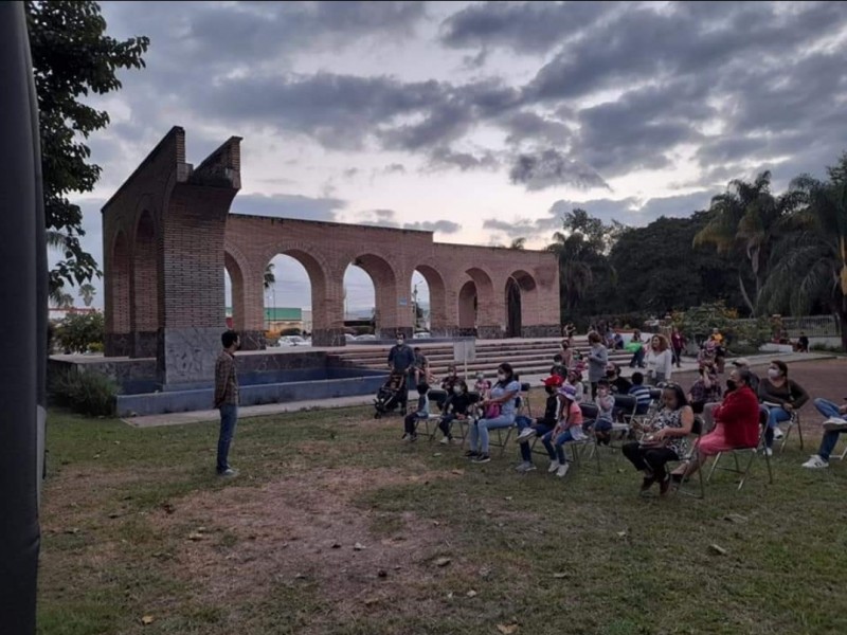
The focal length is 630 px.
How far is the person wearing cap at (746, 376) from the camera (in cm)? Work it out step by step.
Opposite edges: (733, 360), (756, 394)
Real span ~ 41.9 cm
Apparent span = sqrt((756 - 733)**2 + (394 - 360)**2) = 41 px
Depth = focal length * real span / apparent span = 630 * 41.9 / 41 = 643.8 cm
